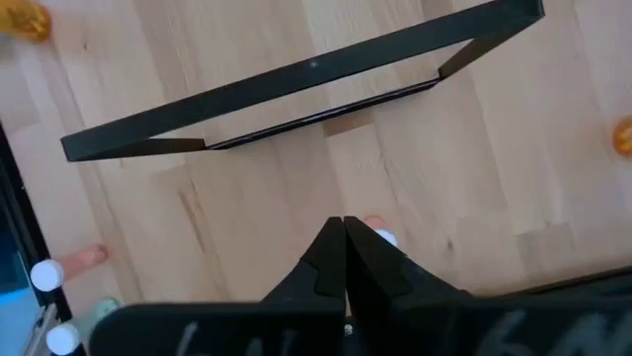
<question>Along the gripper's forward direction, how far do the fingertips have left to the white bottle at (69, 334), in centimetres? Digits only.</question>
<answer>12.8</answer>
<question>Give the straight-line distance between the pink bottle at (55, 271) and the tool tip. I need it in centimetres. Digits only.</question>
<answer>31.8</answer>
<question>Is the white bottle at (69, 334) right of the gripper or left of it?</question>
<answer>left</answer>
<question>Should the arm shift up or down, in the image from its camera, to be aimed at the white bottle at (69, 334)?</question>
<answer>down</answer>
